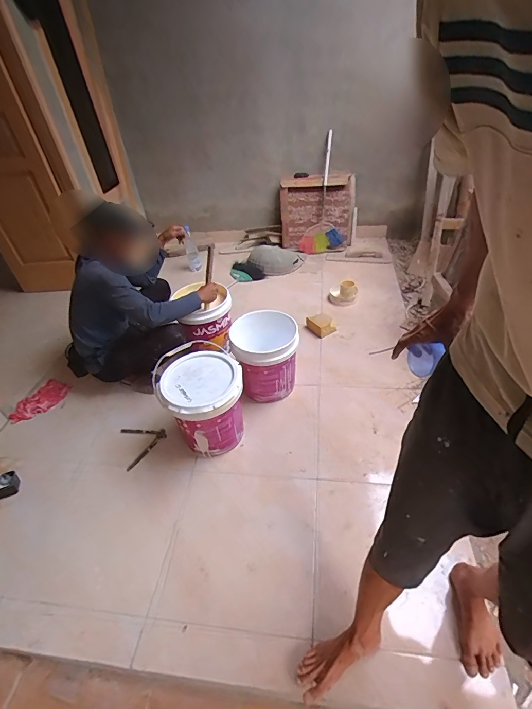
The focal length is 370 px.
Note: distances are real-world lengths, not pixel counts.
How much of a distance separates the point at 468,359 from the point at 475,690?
1.03 m

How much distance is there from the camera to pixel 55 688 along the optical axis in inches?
40.02

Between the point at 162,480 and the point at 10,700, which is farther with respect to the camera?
the point at 162,480

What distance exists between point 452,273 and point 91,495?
1880mm

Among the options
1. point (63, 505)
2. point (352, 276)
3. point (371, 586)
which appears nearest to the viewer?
point (371, 586)

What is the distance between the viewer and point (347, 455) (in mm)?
1484

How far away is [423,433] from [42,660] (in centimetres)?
126.4

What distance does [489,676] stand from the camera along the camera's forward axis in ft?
3.14

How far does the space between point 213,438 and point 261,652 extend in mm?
683

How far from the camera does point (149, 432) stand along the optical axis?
1.65 m

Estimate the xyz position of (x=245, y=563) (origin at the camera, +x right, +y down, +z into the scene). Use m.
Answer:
(-0.070, 0.697, 1.223)

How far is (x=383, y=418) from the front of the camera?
1623 mm

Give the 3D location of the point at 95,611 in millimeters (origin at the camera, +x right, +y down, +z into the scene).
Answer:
(-527, 794, 1131)

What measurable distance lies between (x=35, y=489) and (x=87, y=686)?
71.4 centimetres

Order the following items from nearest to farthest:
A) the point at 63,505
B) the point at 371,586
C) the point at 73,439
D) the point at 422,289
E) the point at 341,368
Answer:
1. the point at 371,586
2. the point at 63,505
3. the point at 73,439
4. the point at 341,368
5. the point at 422,289

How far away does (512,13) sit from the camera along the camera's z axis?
0.674 ft

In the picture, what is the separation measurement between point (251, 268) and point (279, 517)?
177.3 centimetres

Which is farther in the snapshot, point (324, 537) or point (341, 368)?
point (341, 368)

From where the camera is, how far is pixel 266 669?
1.01 metres

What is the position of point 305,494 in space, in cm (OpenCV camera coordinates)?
(15.1, 53.0, 139.0)

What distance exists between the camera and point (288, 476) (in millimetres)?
1454

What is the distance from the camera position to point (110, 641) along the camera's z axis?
106.8cm

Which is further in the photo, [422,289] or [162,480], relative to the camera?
[422,289]
